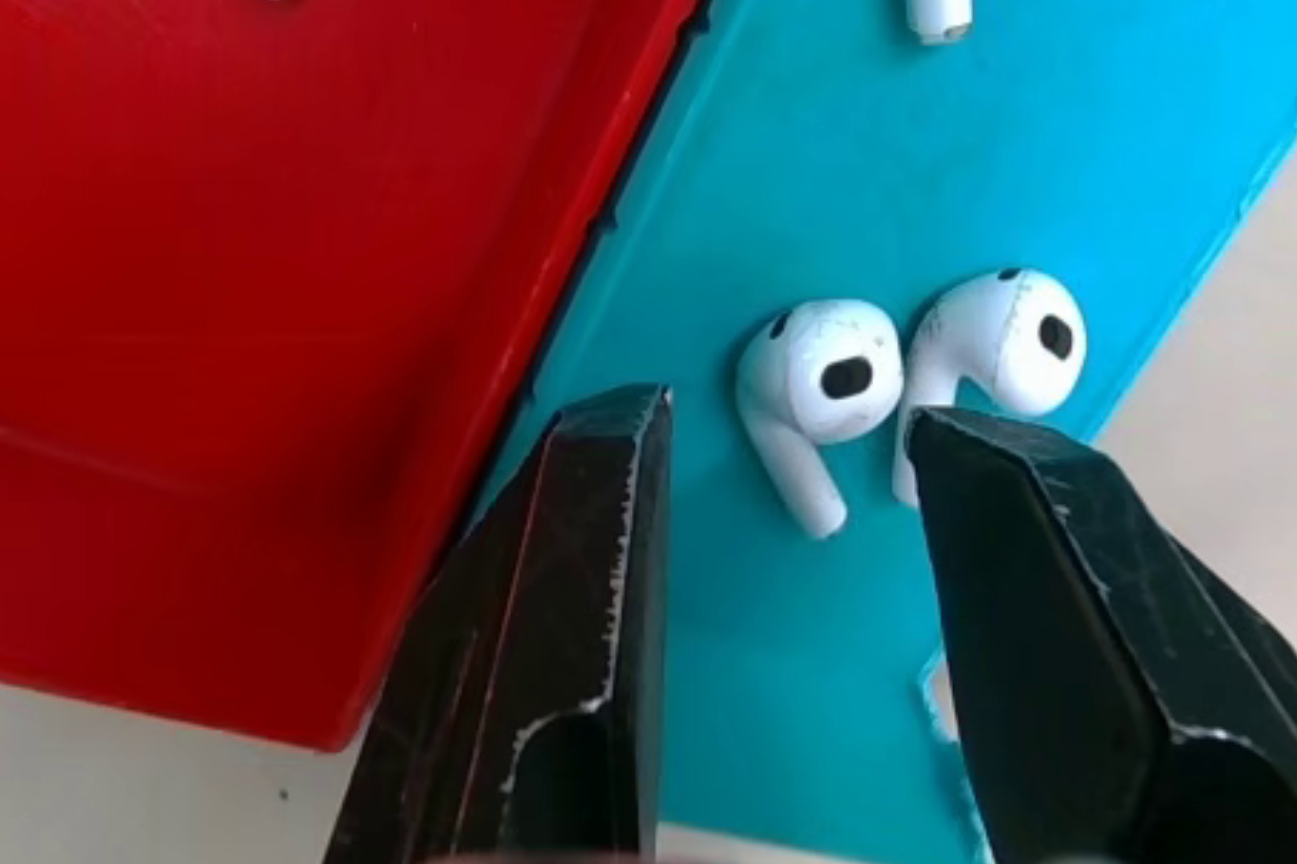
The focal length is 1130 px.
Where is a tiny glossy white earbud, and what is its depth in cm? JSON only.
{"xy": [822, 372], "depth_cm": 11.8}
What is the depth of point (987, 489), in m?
0.082
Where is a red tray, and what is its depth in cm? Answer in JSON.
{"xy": [195, 263], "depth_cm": 11.6}
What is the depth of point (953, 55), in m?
0.116
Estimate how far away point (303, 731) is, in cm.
10.6
